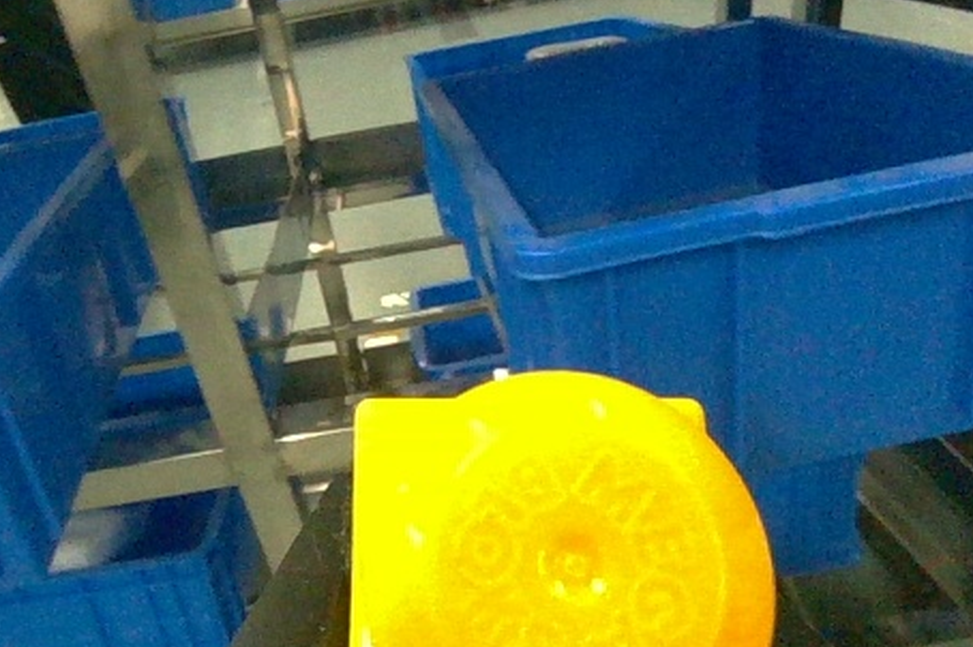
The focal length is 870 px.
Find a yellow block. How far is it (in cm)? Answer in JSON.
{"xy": [560, 639], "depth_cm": 6.0}
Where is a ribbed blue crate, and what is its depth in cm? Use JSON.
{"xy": [809, 230], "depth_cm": 41.8}
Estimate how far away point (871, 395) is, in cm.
47.5
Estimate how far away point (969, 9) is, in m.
0.89
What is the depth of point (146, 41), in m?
0.47
